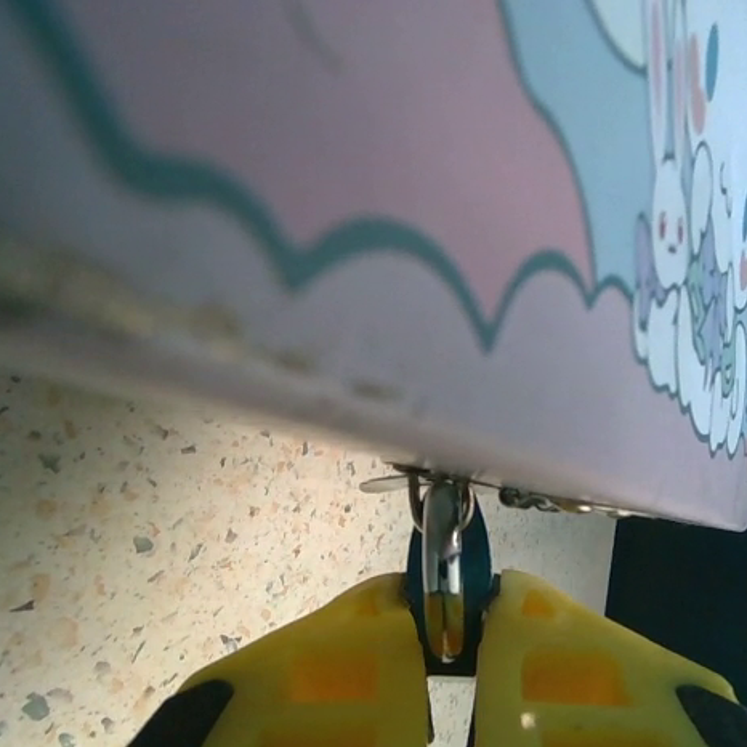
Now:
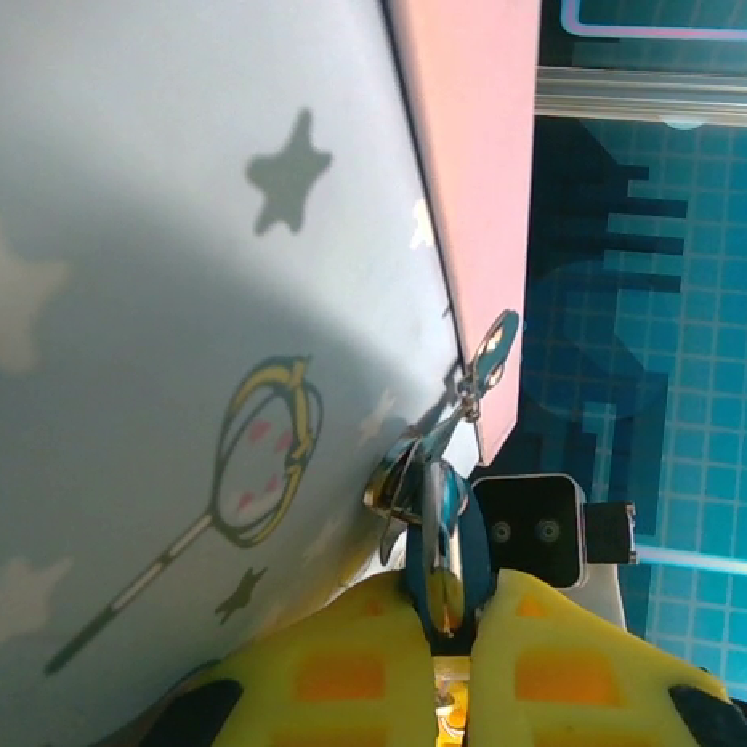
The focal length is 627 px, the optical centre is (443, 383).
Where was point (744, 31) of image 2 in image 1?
out of view
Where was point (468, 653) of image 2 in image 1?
on the gripper
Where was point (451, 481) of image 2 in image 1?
moved
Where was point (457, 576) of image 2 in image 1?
moved
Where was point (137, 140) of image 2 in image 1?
out of view
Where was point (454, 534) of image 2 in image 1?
moved
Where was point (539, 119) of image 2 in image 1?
out of view
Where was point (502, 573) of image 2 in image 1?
on the gripper
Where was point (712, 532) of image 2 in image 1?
out of view
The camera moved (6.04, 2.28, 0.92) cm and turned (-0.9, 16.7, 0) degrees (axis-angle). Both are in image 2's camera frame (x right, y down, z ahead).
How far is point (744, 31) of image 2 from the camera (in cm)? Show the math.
Match in image 1: out of view, so can't triangulate
Depth by eye ≈ 60.7 cm
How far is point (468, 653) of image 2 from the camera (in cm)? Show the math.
Match in image 1: it moves with the camera, so can't triangulate
Depth by eye ≈ 7.2 cm
